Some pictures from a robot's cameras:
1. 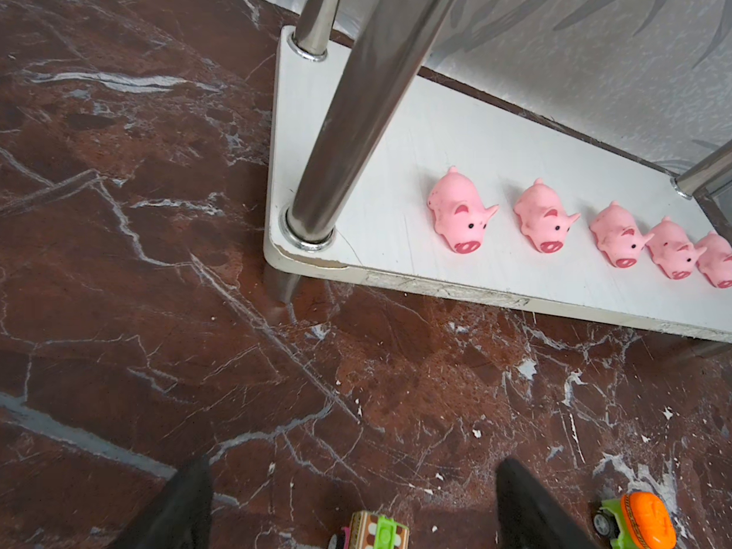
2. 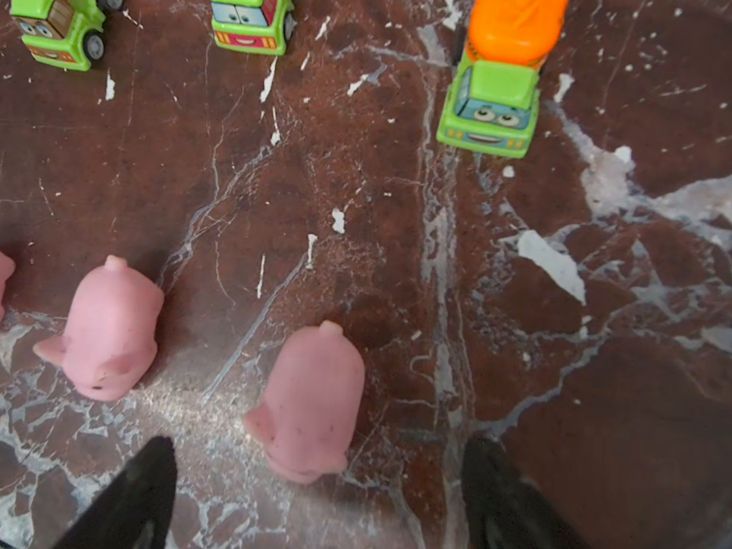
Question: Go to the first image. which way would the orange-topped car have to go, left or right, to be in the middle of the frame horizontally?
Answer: left

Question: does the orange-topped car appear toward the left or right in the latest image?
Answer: right

